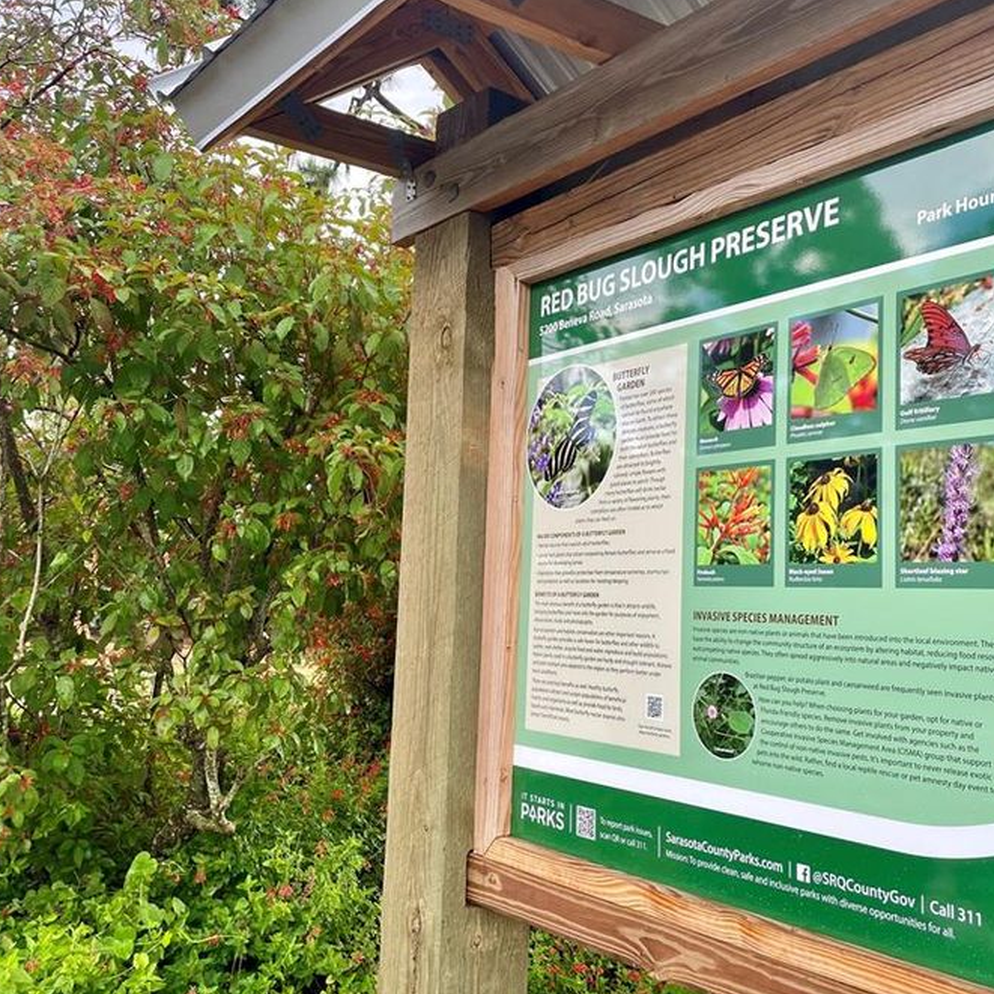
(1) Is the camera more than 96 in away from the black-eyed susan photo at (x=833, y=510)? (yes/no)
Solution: no
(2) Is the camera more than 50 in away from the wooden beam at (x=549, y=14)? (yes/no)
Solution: yes
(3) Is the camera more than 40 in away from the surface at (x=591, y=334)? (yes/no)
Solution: yes
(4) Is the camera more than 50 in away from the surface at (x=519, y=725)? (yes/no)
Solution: yes
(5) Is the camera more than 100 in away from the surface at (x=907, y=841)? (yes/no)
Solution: no
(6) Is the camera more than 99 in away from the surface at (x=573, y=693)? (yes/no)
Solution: no
